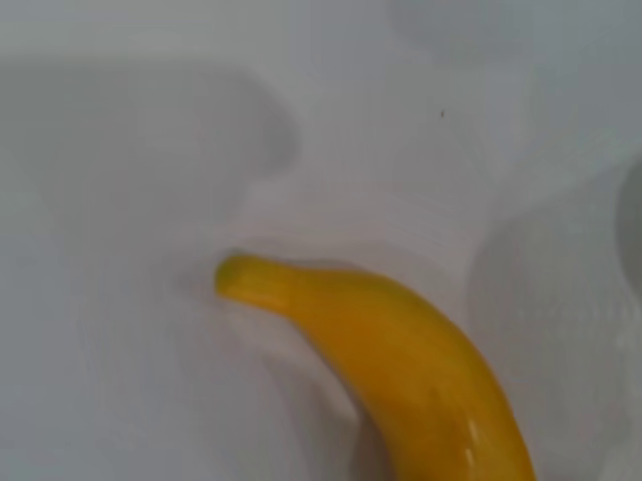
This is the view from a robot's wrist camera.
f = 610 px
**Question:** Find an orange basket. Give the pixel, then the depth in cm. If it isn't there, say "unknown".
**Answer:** unknown

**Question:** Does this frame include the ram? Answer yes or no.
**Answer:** no

